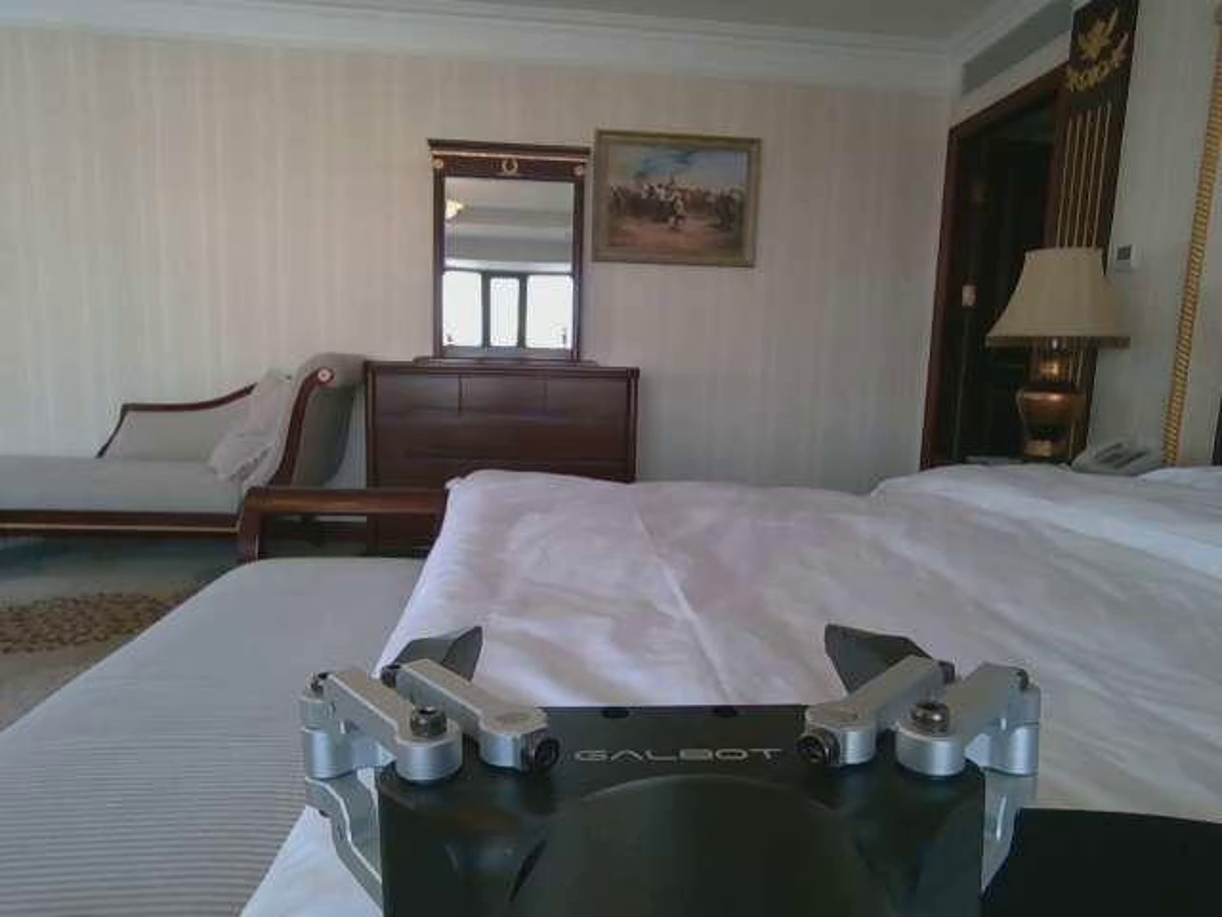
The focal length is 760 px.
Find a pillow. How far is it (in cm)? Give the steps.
Position in the image: (249, 440)
Endpoints: (222, 479), (289, 379)
Size in the image = √((289 - 222)² + (479 - 379)²) = 120 px
Actual size ≈ 48.7 cm
Distance from the camera = focal length · actual size / size in the image = 760 · 48.7 / 120 = 308.4 cm
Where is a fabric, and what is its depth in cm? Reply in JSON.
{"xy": [613, 593], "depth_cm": 89.0}
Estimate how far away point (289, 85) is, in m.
3.366
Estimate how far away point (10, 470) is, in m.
2.911
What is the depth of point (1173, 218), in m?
2.371
